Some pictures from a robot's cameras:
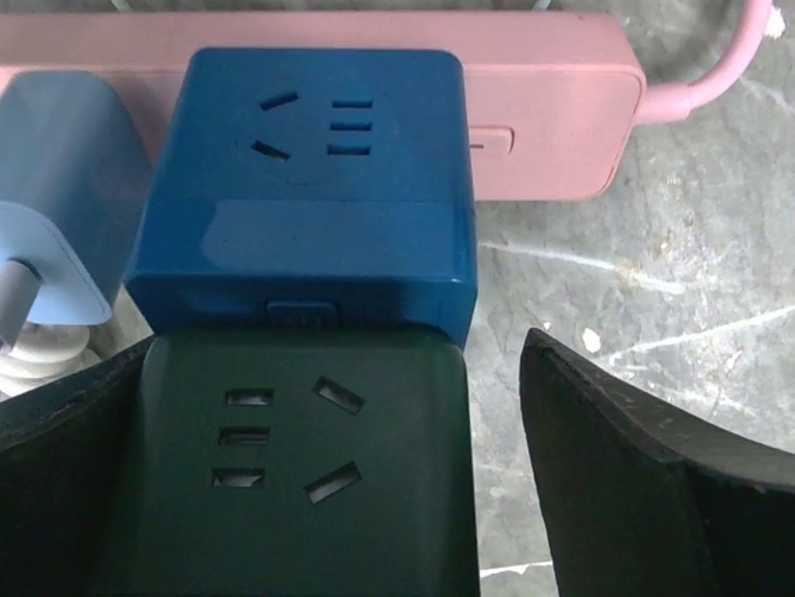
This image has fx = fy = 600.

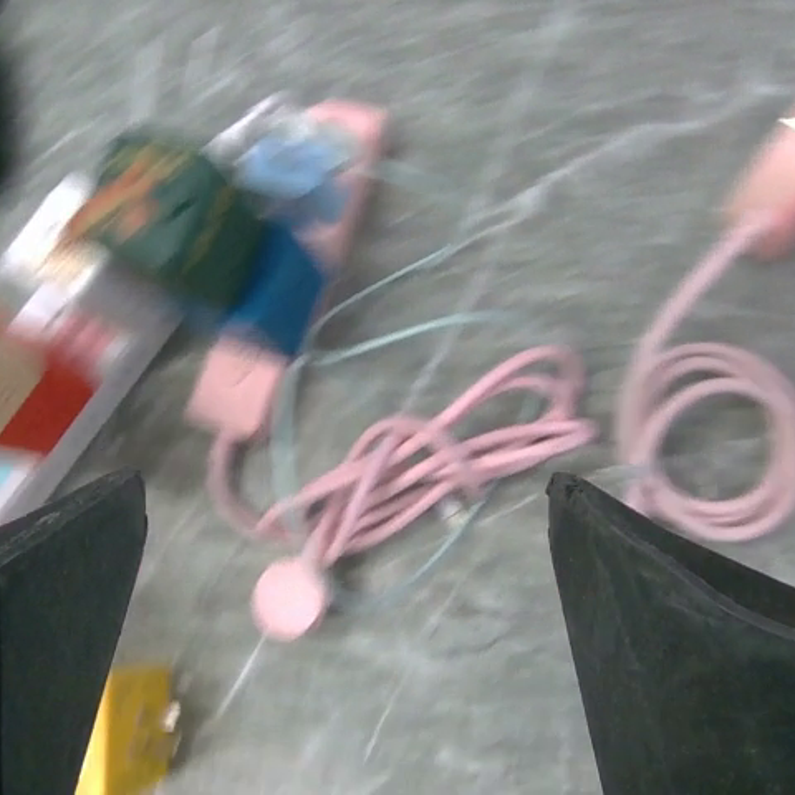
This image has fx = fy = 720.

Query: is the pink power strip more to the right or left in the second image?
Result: left
